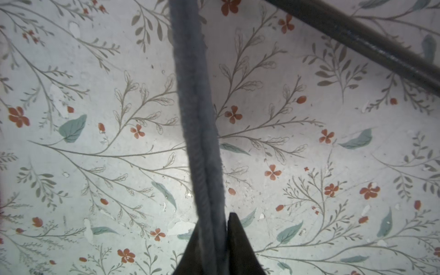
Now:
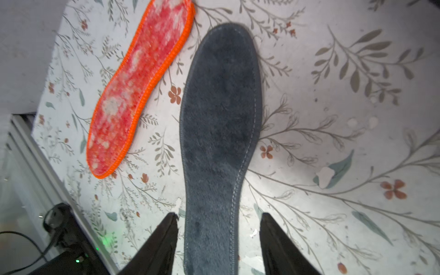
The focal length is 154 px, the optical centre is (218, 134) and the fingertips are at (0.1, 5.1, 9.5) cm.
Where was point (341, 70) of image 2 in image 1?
[158, 32]
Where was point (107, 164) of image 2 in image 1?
out of view
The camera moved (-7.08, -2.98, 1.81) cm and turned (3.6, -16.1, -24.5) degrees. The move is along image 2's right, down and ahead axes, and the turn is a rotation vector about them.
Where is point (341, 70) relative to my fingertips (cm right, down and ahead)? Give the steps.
Same point in image 1: (158, 32)
Lens distortion: small
With the camera's turn undone = (158, 32) rotated by (-3.6, 16.1, 24.5) degrees = (246, 42)
Parallax in x = 246 - 341 = -95 px
Pixels from centre = 246 - 218 = 28 px
Depth = (focal length * move right - pixels from centre * move ahead) / parallax = (154 * (-7.08) - 28 * 1.81) / (-95) = (-1090.32 - 50.68) / (-95) = -1141 / (-95) = 12.0 cm
Right of the camera ≈ 9.6 cm
Down from the camera ≈ -4.7 cm
From the fingertips = (right, down, depth) - fingertips = (9.6, -4.7, 12.0) - (0.1, 5.1, 9.5) = (9.5, -9.8, 2.5) cm
Would the fingertips close on that exact spot? no
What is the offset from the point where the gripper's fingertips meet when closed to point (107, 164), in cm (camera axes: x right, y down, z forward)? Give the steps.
Same point in image 1: out of view, so can't triangulate
Depth by eye ≈ 20.6 cm
Right of the camera ≈ -14.8 cm
Down from the camera ≈ 3.8 cm
From the fingertips = (right, down, depth) - fingertips = (-14.8, 3.8, 20.6) - (0.1, 5.1, 9.5) = (-14.9, -1.3, 11.1) cm
Would the fingertips close on that exact spot? no
